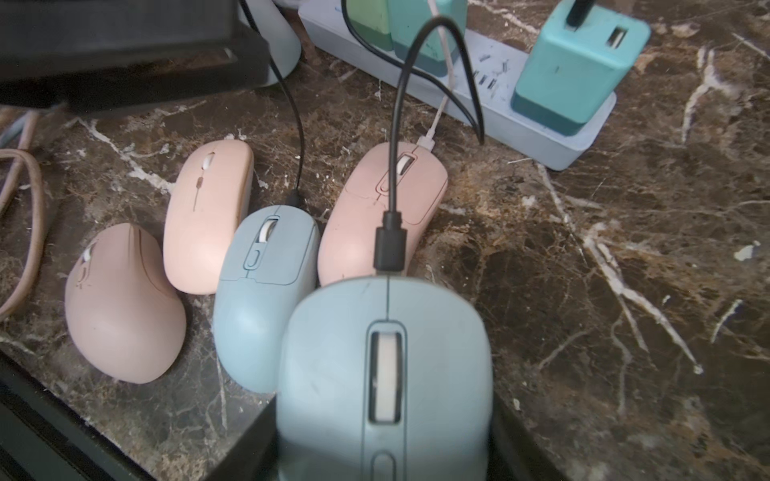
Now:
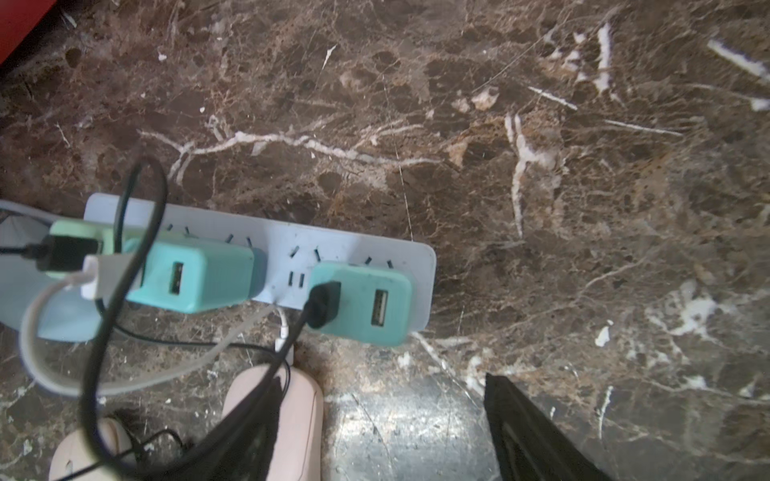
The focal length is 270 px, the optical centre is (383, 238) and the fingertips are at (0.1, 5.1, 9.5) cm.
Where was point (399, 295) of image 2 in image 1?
[634, 39]
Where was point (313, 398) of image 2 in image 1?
[443, 186]
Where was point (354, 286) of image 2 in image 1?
[599, 17]
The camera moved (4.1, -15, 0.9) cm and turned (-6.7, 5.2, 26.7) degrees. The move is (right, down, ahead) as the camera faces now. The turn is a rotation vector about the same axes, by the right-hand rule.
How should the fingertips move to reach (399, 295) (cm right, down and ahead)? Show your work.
In image 1: (634, 39)
Lens distortion: small
Corrected for the turn = (634, 39) rotated by (6.7, -5.2, -26.7) degrees = (493, -94)
Disparity in y = -94 - 295 = -389 px
Pixels from centre = -94 - 238 = -332 px
Depth = (focal length × move down - pixels from centre × move ahead) / disparity = (270 × (-15) - (-332) × 0.9) / (-389) = (-4050 - (-298.8)) / (-389) = -3751.2 / (-389) = 9.6 cm
Right of the camera = (x - centre x) × depth / focal length = (399 - 383) × 9.6 / 270 = 0.6 cm
Down from the camera = (y - centre y) × depth / focal length = (295 - 238) × 9.6 / 270 = 2.0 cm
Offset = (right, down, depth) - fingertips = (0.6, 2.0, 9.6) - (0.1, 5.1, 9.5) = (0.5, -3.1, 0.1) cm
Between the fingers? no
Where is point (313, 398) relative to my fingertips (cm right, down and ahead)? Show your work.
In image 1: (443, 186)
Lens distortion: small
Corrected for the turn = (443, 186) rotated by (6.7, -5.2, -26.7) degrees = (383, 138)
Disparity in y = 138 - 398 = -260 px
Pixels from centre = 138 - 238 = -100 px
Depth = (focal length × move down - pixels from centre × move ahead) / disparity = (270 × (-15) - (-100) × 0.9) / (-260) = (-4050 - (-90)) / (-260) = -3960 / (-260) = 15.2 cm
Right of the camera ≈ -4.0 cm
Down from the camera ≈ 8.4 cm
Offset = (right, down, depth) - fingertips = (-4.0, 8.4, 15.2) - (0.1, 5.1, 9.5) = (-4.1, 3.3, 5.7) cm
Between the fingers? no
